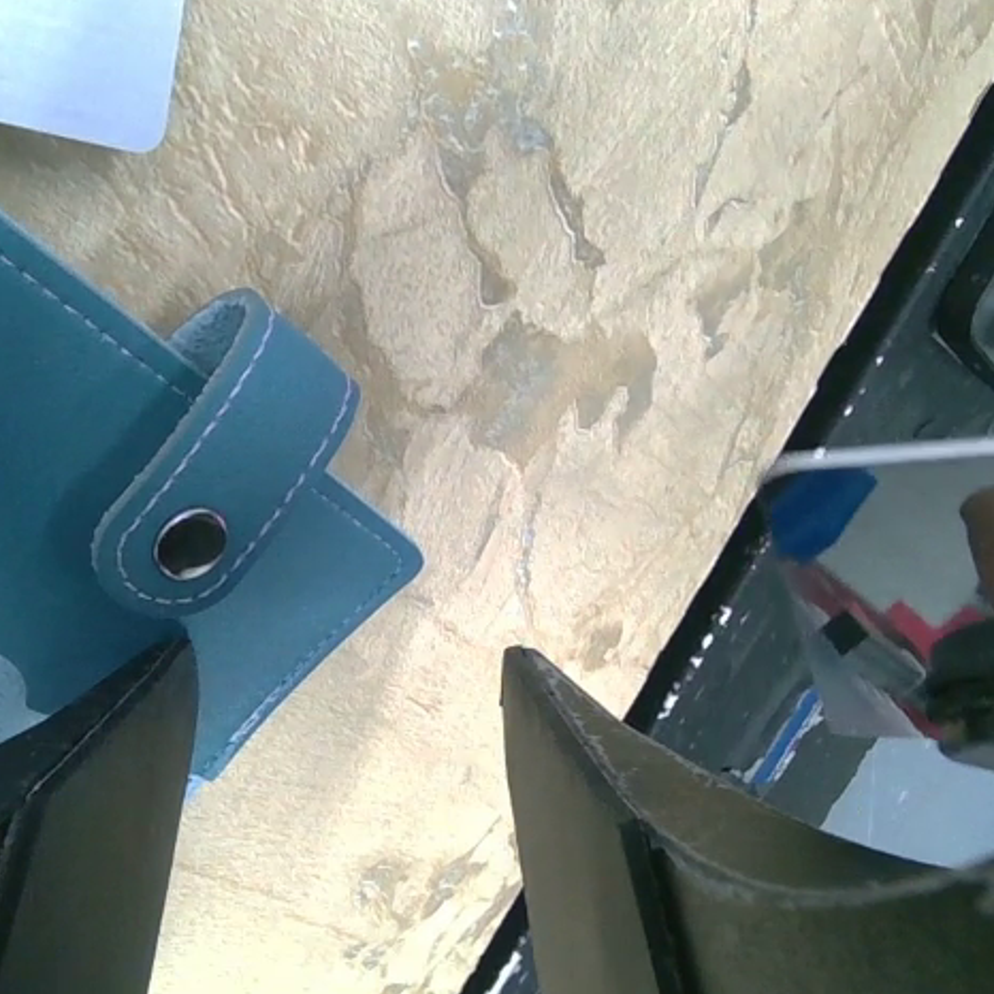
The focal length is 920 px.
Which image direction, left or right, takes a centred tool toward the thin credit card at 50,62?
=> Left
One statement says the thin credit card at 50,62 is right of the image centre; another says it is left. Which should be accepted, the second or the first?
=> The second
